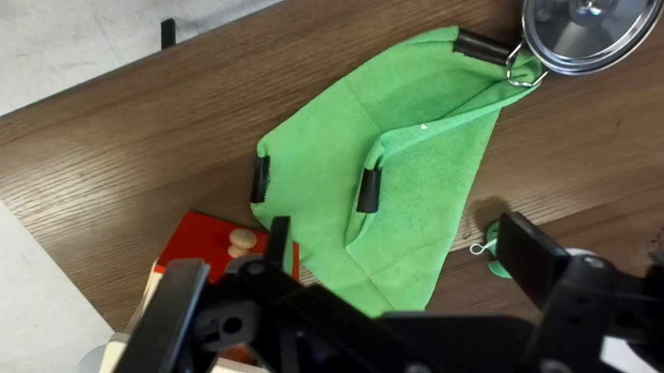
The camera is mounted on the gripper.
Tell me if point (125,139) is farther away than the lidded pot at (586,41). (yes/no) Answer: yes
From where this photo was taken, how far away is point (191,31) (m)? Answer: about 1.003 m
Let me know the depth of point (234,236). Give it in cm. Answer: about 32.9 cm
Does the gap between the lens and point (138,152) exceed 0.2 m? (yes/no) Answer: yes
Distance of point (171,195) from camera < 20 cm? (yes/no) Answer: no
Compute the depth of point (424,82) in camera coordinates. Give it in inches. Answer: about 13.1 in
